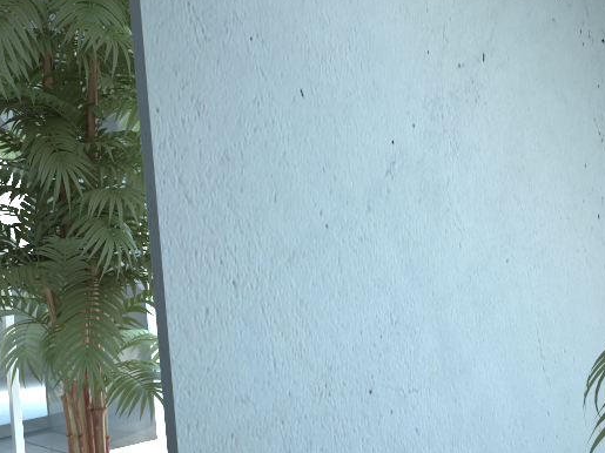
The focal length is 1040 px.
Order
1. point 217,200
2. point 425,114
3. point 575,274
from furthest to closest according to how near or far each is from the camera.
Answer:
point 575,274 → point 425,114 → point 217,200

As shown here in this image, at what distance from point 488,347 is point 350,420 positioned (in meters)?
0.36

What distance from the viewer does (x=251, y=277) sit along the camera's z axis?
5.39 ft

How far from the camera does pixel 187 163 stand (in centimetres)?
158

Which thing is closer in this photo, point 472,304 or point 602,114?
point 472,304

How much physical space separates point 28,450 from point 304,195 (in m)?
0.59

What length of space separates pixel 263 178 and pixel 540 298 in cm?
71

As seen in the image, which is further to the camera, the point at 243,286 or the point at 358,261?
the point at 358,261

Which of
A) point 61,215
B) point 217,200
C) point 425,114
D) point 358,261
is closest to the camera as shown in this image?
point 61,215

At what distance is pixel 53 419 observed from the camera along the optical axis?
1451 mm

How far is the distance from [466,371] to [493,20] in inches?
26.9

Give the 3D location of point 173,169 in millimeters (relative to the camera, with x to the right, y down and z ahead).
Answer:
(-193, -85, 1565)

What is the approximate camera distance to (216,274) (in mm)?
1604

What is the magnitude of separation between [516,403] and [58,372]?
0.94m

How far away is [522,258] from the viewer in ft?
6.70

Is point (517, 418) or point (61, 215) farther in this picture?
point (517, 418)

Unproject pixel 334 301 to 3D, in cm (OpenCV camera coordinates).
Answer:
(5, 12, 174)

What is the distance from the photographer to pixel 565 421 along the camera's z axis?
2100mm

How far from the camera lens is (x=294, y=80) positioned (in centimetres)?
171

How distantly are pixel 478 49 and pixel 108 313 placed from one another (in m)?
0.91

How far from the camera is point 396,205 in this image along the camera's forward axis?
1.84 meters

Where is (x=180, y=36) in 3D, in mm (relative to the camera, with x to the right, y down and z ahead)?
(-185, -287, 1583)

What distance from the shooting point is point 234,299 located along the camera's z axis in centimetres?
162
